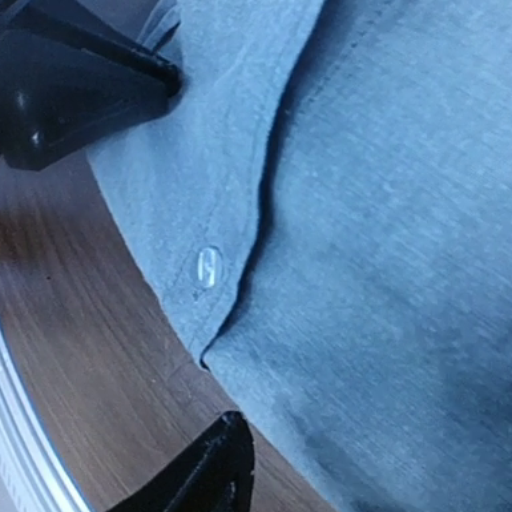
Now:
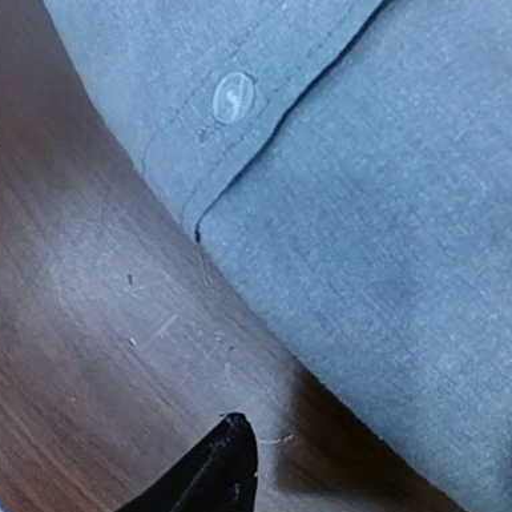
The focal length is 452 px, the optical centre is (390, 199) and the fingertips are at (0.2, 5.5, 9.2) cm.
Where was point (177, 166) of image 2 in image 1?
[181, 319]
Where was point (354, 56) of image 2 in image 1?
[280, 234]
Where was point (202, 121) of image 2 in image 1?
[193, 284]
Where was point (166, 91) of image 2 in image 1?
[169, 257]
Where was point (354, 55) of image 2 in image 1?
[279, 233]
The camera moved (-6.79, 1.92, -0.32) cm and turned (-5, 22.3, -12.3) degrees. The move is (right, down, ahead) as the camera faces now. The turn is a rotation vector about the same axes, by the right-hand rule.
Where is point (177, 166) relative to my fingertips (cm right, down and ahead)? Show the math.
In image 1: (181, 319)
Lens distortion: too large to triangulate
Depth ≈ 10.4 cm
Right of the camera ≈ -5.3 cm
Down from the camera ≈ -0.8 cm
Offset = (right, down, depth) − fingertips = (-5.3, -0.8, 10.4) − (0.2, 5.5, 9.2) = (-5.5, -6.3, 1.2) cm
Between the fingers? no
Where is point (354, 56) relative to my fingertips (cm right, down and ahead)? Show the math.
In image 1: (280, 234)
Lens distortion: small
Corrected for the turn = (280, 234) rotated by (5, -22.3, 12.3) degrees = (62, 147)
Parallax in x = 62 − 354 = -292 px
Pixels from centre = 62 − 390 = -328 px
Depth = (focal length × move right − pixels from centre × move ahead) ÷ parallax = (452 × (-6.79) − (-328) × (-0.32)) ÷ (-292) = (-3069.08 − 104.96) ÷ (-292) = -3174.04 ÷ (-292) = 10.9 cm
Right of the camera ≈ -0.9 cm
Down from the camera ≈ -3.6 cm
Offset = (right, down, depth) − fingertips = (-0.9, -3.6, 10.9) − (0.2, 5.5, 9.2) = (-1.1, -9.1, 1.7) cm
Between the fingers? no
